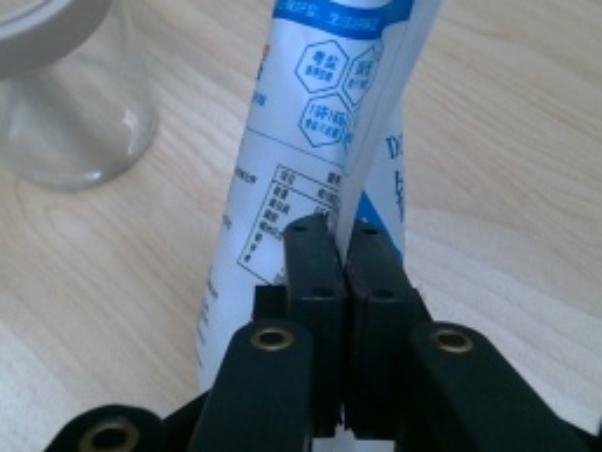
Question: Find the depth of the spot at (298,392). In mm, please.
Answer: 62 mm

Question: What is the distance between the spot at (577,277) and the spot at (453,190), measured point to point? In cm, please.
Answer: 6.6 cm

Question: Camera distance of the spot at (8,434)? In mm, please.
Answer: 187 mm

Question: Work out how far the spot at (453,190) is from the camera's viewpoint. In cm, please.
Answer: 24.0 cm

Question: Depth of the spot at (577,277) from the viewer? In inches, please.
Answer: 8.9 in

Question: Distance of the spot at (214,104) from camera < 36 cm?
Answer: yes

